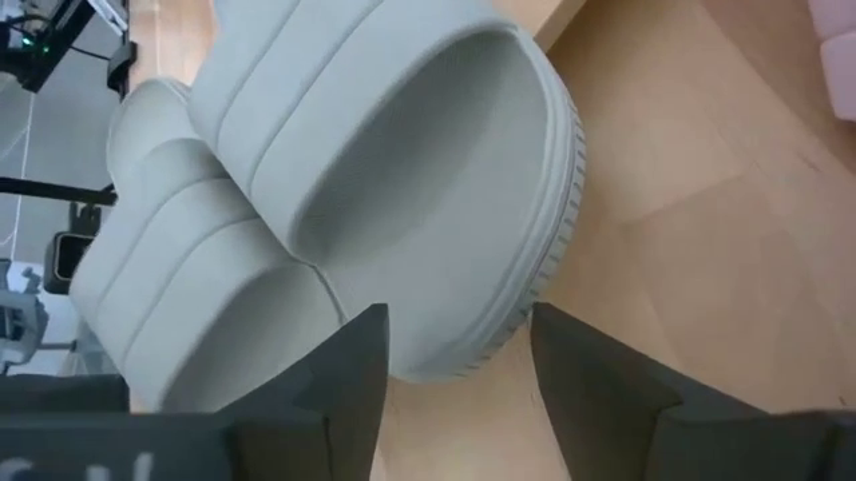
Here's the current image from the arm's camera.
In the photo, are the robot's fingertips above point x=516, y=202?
No.

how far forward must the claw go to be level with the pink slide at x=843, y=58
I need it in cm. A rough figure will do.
Approx. 4 cm.

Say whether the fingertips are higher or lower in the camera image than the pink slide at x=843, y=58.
Lower.

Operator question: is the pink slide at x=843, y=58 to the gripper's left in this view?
No.

